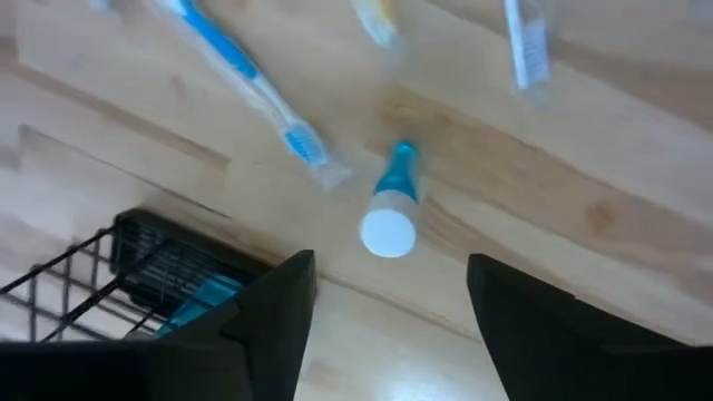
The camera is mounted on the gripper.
<question>If you numbered the white cap at (391, 217) and the caddy at (134, 277) from left to right, which would get number 1: the white cap at (391, 217) or the caddy at (134, 277)?</question>
<answer>the caddy</answer>
<question>Suppose both were swapped for identical balls at the same spots. Which ball would appear tinier, the caddy at (134, 277) or the white cap at (391, 217)?</question>
<answer>the caddy</answer>
<question>Suppose a caption reads 'the white cap at (391, 217) appears on the right side of the caddy at (134, 277)'. Is the caption in error?</question>
<answer>no</answer>
<question>Would it be accurate to say the white cap at (391, 217) is farther from the camera than the caddy at (134, 277)?</question>
<answer>no</answer>
